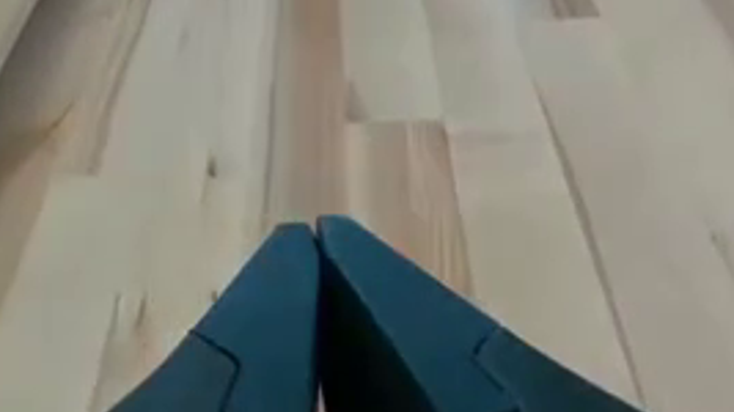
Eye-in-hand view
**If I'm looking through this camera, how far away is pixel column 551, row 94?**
The distance between the lens and pixel column 551, row 94 is 426 mm.

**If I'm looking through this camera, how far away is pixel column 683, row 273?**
The distance between the lens and pixel column 683, row 273 is 344 mm.

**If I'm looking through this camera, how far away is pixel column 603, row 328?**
The distance between the lens and pixel column 603, row 328 is 325 mm.

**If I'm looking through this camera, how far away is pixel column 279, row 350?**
The distance between the lens and pixel column 279, row 350 is 73 mm.

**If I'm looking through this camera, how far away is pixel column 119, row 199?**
The distance between the lens and pixel column 119, row 199 is 377 mm.

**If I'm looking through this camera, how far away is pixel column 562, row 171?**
The distance between the lens and pixel column 562, row 171 is 386 mm.

